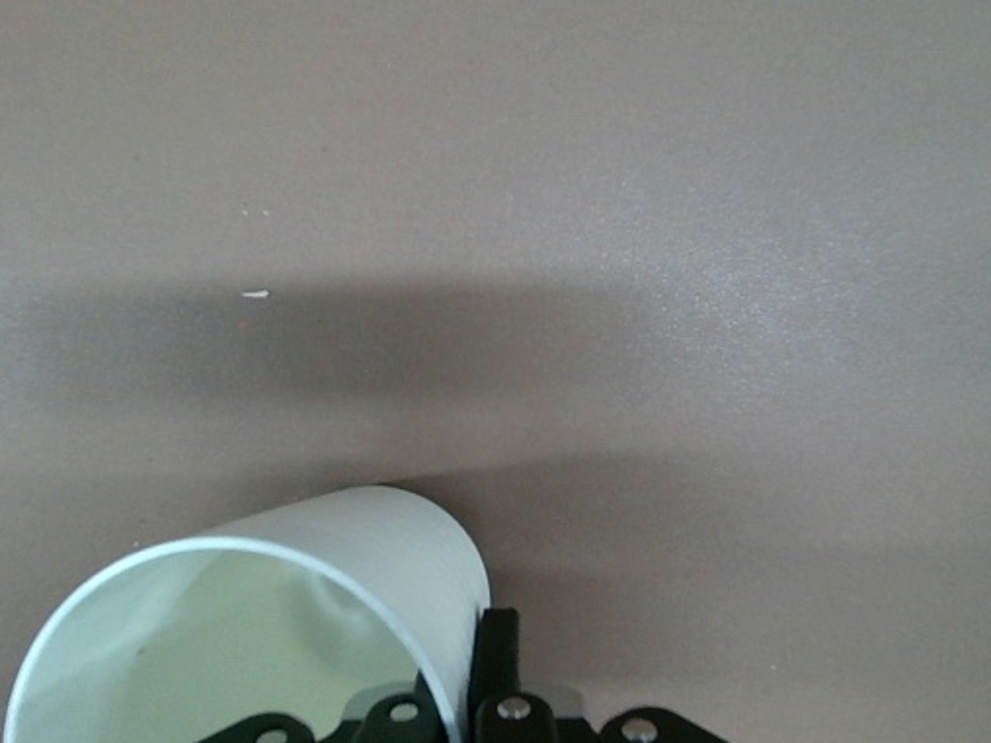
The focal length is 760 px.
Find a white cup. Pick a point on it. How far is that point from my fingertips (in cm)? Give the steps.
Where the fingertips would meet: pixel (475, 650), depth ≈ 16.4 cm
White cup: pixel (307, 605), depth ≈ 19.2 cm
Ahead = object depth − fingertip depth = 19.2 − 16.4 = 2.8 cm
Right of the fingertips ≈ -4.5 cm
Down from the fingertips ≈ -0.1 cm
Distance = √(ahead² + right² + down²) = √(2.8² + (-4.5)² + (-0.1)²) = 5.3 cm
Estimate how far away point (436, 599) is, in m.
0.131
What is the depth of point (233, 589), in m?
0.176
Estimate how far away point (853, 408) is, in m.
0.185
